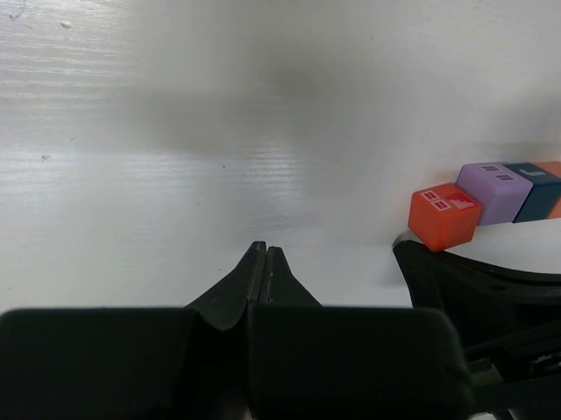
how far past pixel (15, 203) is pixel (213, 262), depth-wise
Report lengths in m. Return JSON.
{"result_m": 0.054}
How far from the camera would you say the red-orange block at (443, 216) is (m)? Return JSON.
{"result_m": 0.199}
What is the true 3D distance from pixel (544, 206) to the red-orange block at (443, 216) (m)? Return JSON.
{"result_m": 0.082}
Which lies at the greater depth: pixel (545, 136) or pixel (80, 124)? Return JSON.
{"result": "pixel (545, 136)"}
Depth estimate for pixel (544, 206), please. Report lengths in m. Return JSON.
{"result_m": 0.224}
